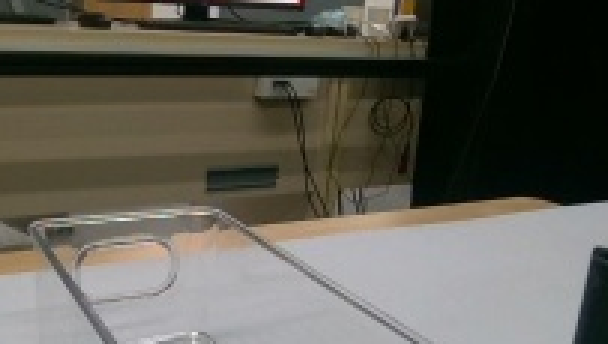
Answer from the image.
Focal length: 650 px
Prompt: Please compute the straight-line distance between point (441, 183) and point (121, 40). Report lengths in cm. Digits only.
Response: 86.0

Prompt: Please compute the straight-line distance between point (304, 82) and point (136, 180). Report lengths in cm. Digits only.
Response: 51.0

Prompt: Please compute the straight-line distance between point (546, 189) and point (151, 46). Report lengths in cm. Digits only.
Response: 106.1

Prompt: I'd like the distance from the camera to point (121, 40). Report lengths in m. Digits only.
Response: 1.436

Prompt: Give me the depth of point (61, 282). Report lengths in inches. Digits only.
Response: 9.2

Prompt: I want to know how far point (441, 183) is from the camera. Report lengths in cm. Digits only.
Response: 171.5

